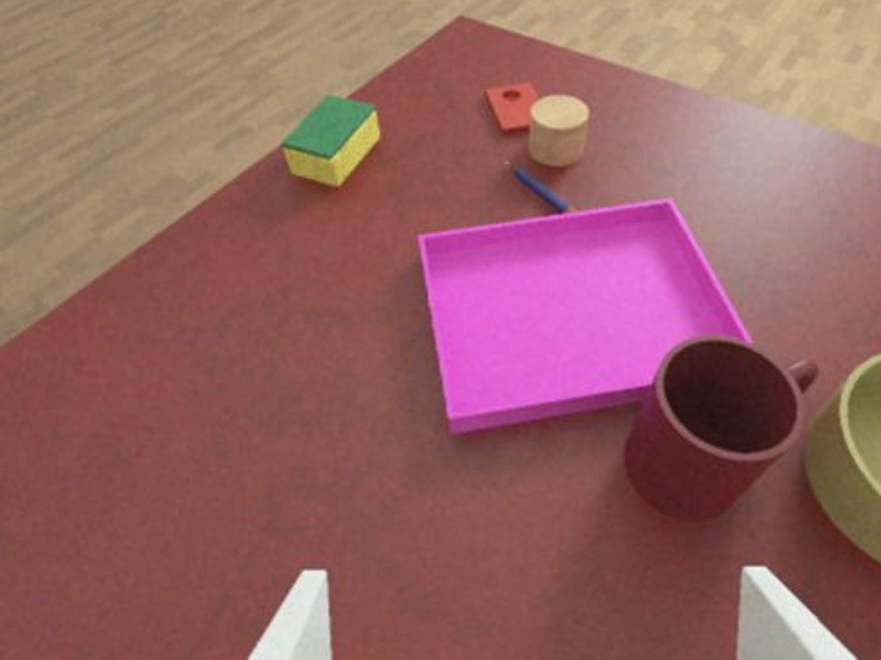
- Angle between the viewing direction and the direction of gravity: 35 deg
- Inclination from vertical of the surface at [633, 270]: 90 deg
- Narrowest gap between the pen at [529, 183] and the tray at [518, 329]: 0.011 m
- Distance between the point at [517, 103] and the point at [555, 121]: 0.097 m
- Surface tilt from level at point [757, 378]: 90 deg
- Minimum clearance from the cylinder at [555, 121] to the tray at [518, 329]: 0.089 m
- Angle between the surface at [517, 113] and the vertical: 90 deg
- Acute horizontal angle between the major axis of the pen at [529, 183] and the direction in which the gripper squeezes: 54 deg
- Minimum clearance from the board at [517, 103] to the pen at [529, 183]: 0.048 m
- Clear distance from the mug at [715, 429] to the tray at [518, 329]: 0.012 m
